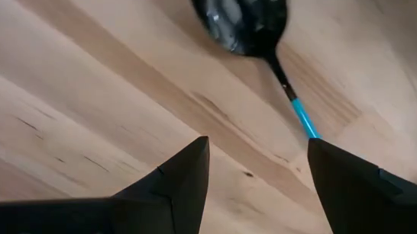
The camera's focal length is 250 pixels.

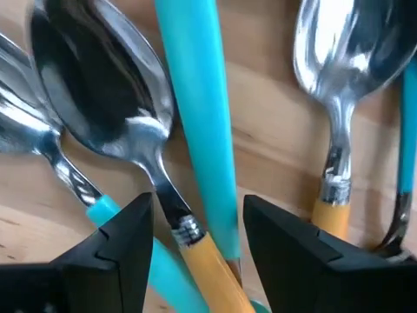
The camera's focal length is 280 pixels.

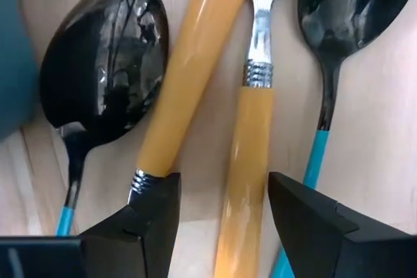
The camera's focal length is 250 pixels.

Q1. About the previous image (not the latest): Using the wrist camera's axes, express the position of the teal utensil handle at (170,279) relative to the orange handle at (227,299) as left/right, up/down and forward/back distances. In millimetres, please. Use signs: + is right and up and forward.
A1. -20, 5, 6

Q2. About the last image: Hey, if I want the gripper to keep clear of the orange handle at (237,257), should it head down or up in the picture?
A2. up

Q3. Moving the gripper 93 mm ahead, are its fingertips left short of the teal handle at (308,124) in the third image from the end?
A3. no

